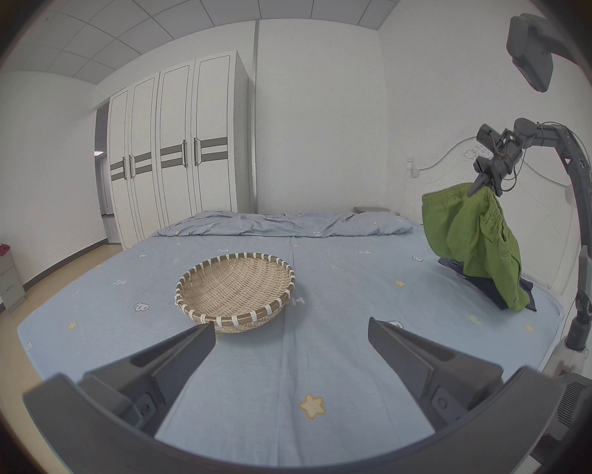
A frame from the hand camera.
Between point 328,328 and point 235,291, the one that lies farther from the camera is point 235,291.
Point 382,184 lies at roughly 187cm from the camera.
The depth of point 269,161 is 175cm.
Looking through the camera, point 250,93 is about 146cm away.
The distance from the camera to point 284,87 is 148cm.
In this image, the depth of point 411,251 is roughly 70cm.
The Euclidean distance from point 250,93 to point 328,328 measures 216cm.
